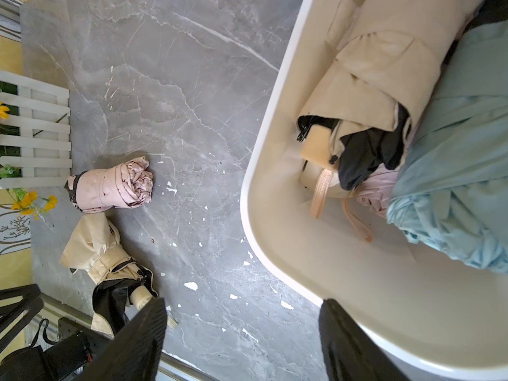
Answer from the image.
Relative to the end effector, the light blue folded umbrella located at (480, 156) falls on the right.
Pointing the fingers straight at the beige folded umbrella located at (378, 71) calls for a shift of 8.4 centimeters right and 8.5 centimeters up.
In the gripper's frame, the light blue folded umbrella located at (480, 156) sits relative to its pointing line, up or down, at 4.6 centimeters up.
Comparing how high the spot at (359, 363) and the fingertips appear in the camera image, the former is lower.
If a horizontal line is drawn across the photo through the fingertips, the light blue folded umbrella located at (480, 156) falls above it.
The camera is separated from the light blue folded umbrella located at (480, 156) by 12.2 centimeters.
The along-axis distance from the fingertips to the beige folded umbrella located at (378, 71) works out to 8.8 centimeters.
